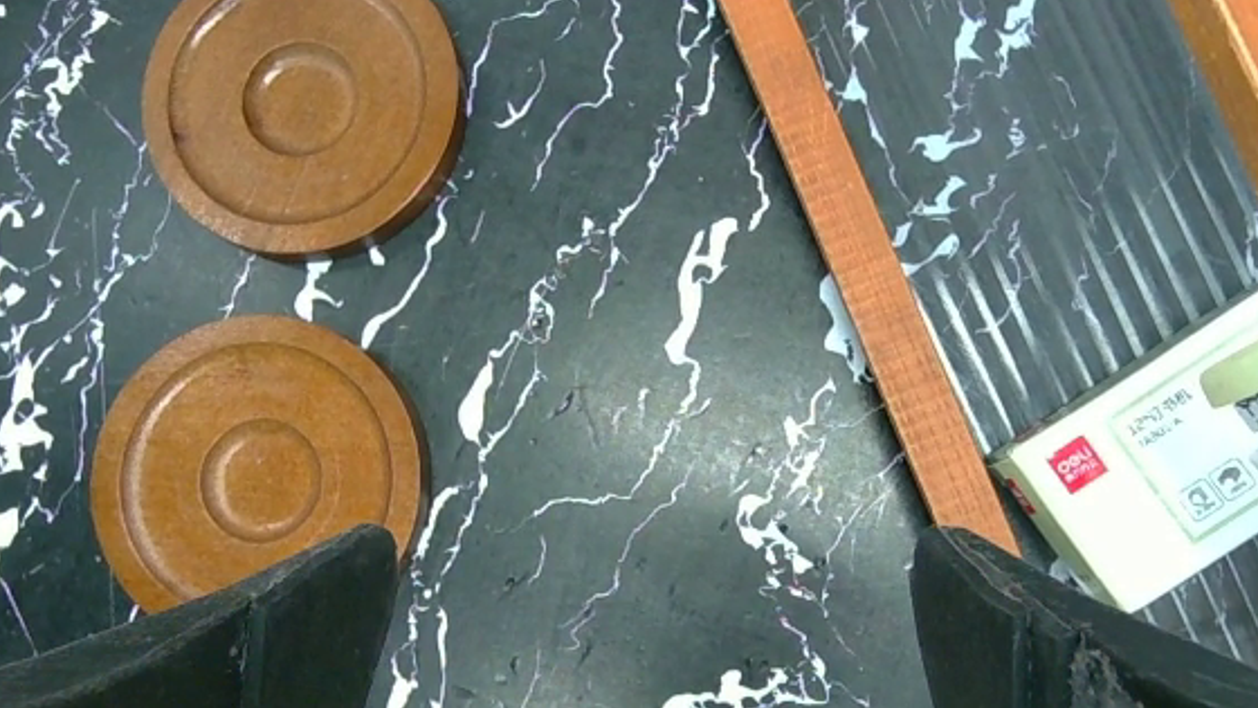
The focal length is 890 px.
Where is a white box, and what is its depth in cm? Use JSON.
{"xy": [1216, 434], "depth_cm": 24.1}
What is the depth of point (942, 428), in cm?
26.5
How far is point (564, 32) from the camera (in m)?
0.30
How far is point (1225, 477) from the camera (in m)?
0.24
